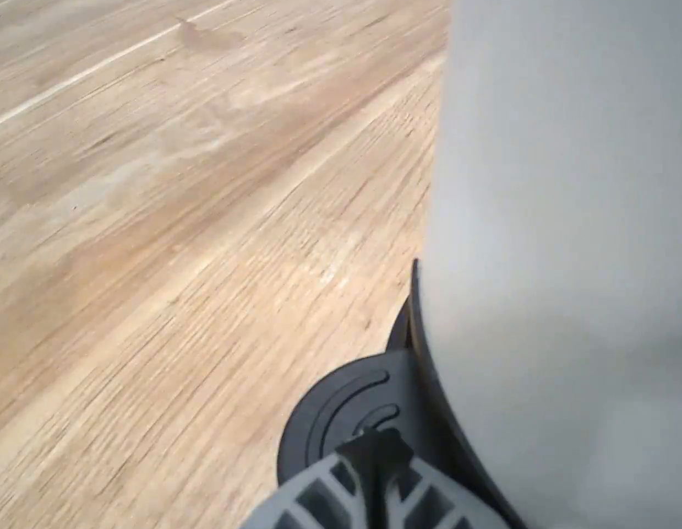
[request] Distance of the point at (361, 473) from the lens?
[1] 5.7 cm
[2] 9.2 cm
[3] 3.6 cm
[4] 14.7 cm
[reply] 2
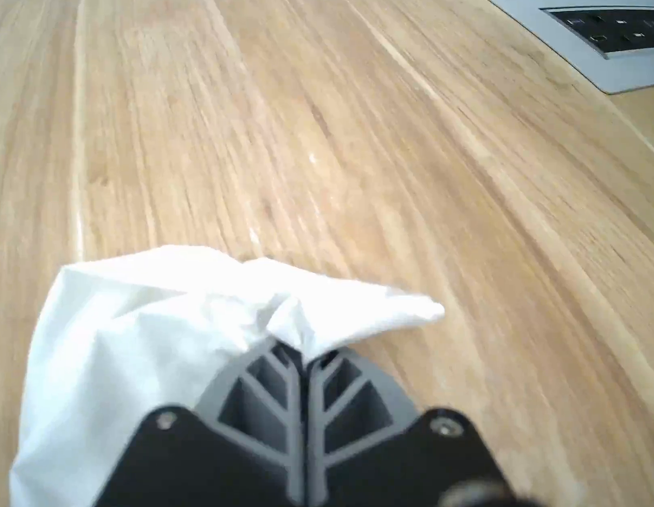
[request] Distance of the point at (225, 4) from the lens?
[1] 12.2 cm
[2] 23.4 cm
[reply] 2
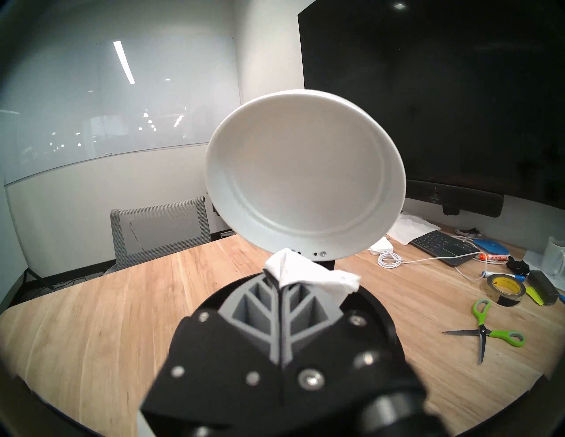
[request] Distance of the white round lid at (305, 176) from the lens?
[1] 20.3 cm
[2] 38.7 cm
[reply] 1
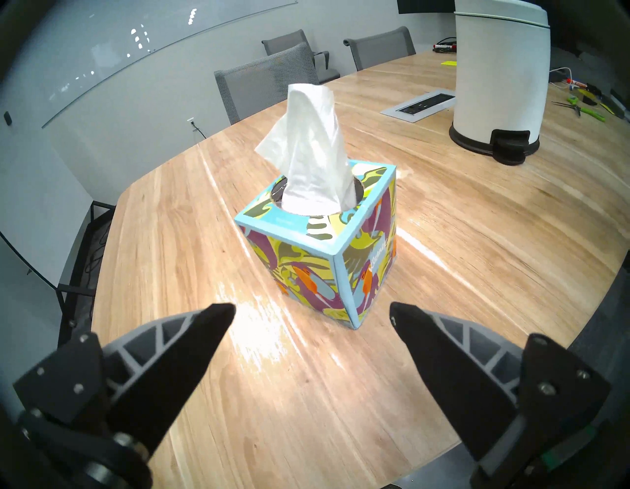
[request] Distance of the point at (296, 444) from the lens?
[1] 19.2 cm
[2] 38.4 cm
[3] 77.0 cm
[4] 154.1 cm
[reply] 1
